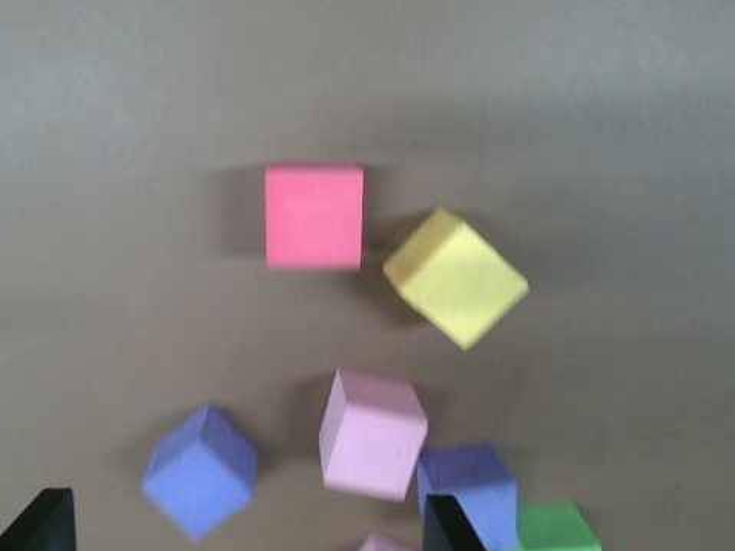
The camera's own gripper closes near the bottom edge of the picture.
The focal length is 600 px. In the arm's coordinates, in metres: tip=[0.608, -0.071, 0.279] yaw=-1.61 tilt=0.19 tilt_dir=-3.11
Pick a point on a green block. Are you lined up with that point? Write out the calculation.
Green block: pixel (560, 547)
Where the gripper would land: (267, 278)
Offset right in the picture ~ 0.223 m
Offset up in the picture ~ -0.208 m
Picture right, in the arm's axes = (cos(yaw), sin(yaw)) = (cos(-1.61), sin(-1.61)) = (-0.039, -0.999)
Picture up, in the arm's axes = (-sin(yaw), cos(yaw)) = (0.999, -0.039)
Move = offset right * picture right + offset up * picture up = 0.223 * (-0.039, -0.999) + (-0.208) * (0.999, -0.039) = (-0.216, -0.215) m
Goal = tip + move = (0.608, -0.071) + (-0.216, -0.215) = (0.392, -0.286) m
Length of the move = sqrt((-0.216)**2 + (-0.215)**2) = 0.305 m
Lined up (within 0.02 m)? 0.305 >= 0.02, so no
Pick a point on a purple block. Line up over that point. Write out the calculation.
Purple block: pixel (376, 427)
Where the gripper would land: (267, 278)
Offset right in the picture ~ 0.075 m
Offset up in the picture ~ -0.094 m
Picture right, in the arm's axes = (cos(yaw), sin(yaw)) = (cos(-1.61), sin(-1.61)) = (-0.039, -0.999)
Picture up, in the arm's axes = (-sin(yaw), cos(yaw)) = (0.999, -0.039)
Move = offset right * picture right + offset up * picture up = 0.075 * (-0.039, -0.999) + (-0.094) * (0.999, -0.039) = (-0.097, -0.071) m
Goal = tip + move = (0.608, -0.071) + (-0.097, -0.071) = (0.511, -0.142) m
Length of the move = sqrt((-0.097)**2 + (-0.071)**2) = 0.120 m
Lined up already (within 0.02 m)? 0.120 >= 0.02, so no
